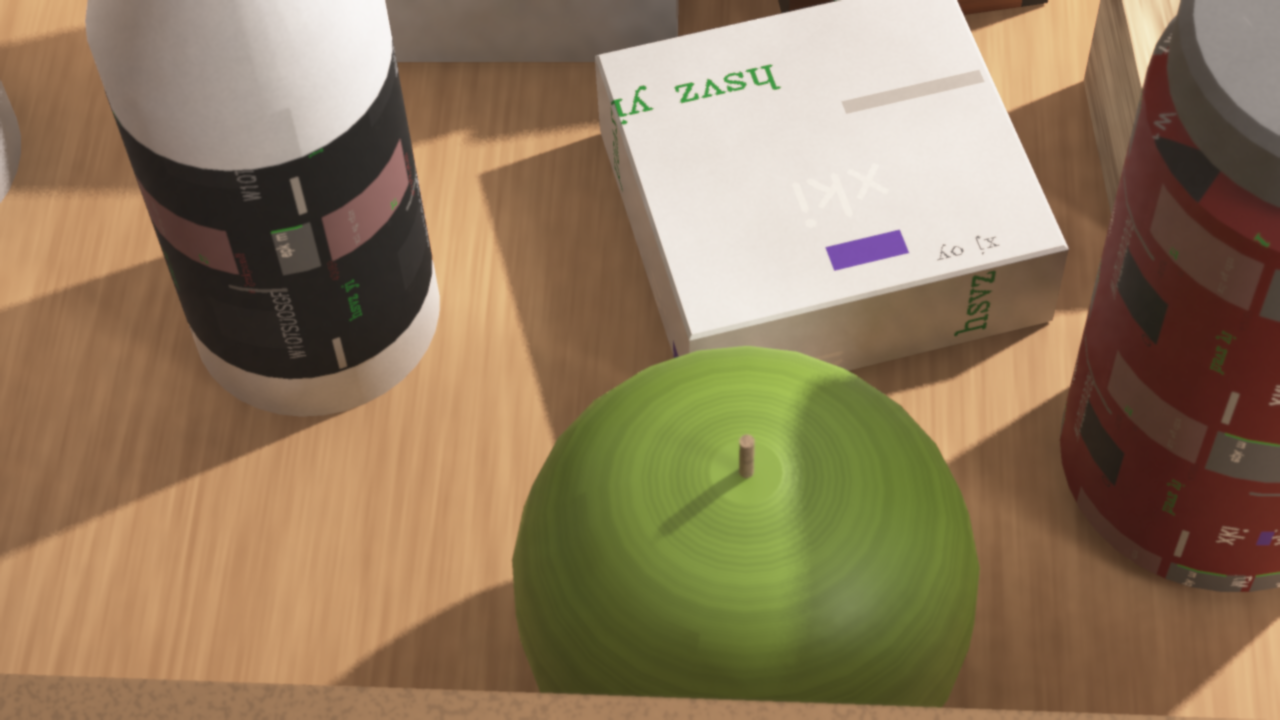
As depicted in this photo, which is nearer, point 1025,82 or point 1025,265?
point 1025,265

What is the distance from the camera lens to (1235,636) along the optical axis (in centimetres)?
45.2

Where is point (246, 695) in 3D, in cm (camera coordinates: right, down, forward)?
(-5.5, 4.7, 32.1)

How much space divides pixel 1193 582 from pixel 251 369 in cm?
19.4

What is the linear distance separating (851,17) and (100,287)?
0.175 metres

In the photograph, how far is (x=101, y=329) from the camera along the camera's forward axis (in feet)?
1.637

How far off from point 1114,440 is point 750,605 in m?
0.092

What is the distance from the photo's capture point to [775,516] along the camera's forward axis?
38.2 cm

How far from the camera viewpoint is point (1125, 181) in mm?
393

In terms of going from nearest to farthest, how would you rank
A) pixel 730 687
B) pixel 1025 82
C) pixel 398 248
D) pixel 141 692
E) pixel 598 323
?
pixel 141 692, pixel 730 687, pixel 398 248, pixel 598 323, pixel 1025 82

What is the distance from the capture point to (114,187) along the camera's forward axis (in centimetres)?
52.0

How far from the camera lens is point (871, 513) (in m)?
0.386

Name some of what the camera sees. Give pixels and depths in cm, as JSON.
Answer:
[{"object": "box", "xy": [829, 184], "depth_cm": 47.9}]

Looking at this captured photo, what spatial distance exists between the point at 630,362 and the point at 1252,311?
155 mm

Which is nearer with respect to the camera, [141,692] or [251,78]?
[141,692]

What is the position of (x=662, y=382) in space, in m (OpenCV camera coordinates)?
(0.004, 0.004, 0.404)

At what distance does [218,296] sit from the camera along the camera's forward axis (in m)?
0.452

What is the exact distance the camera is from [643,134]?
48.8 centimetres
